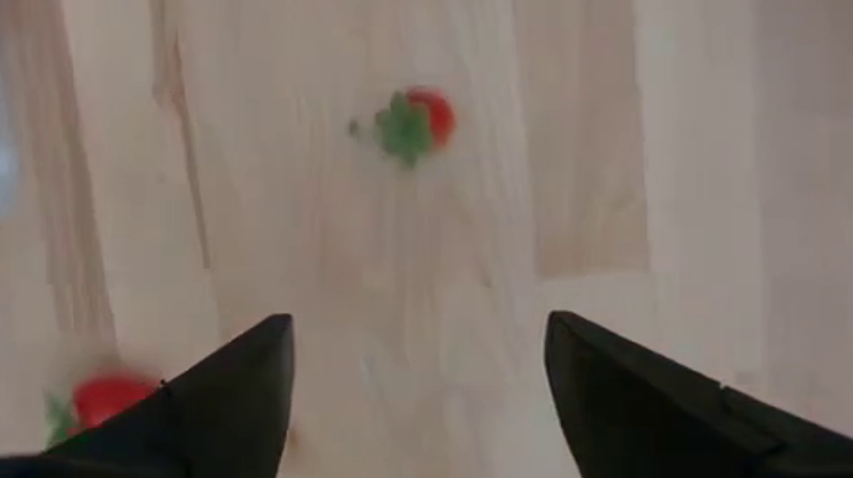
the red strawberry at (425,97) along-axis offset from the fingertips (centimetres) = 15
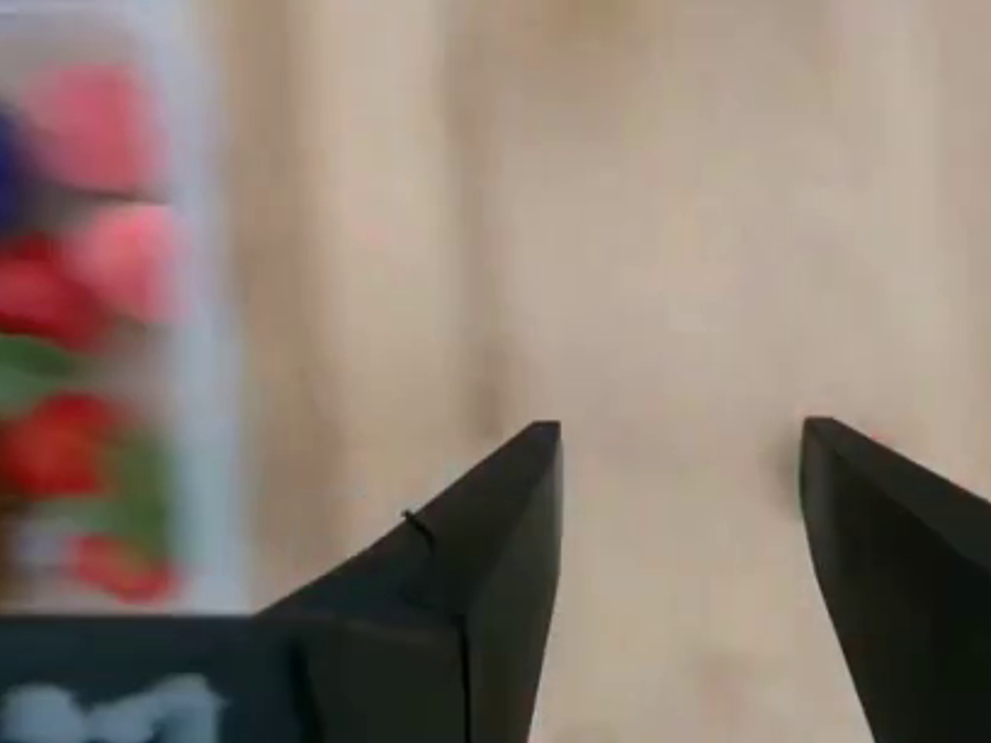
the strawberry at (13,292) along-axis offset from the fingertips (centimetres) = 8
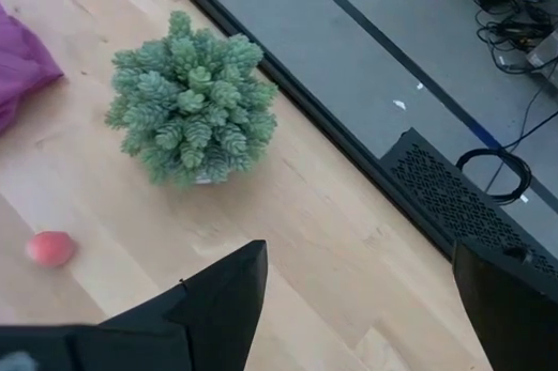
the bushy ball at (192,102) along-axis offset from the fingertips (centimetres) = 19
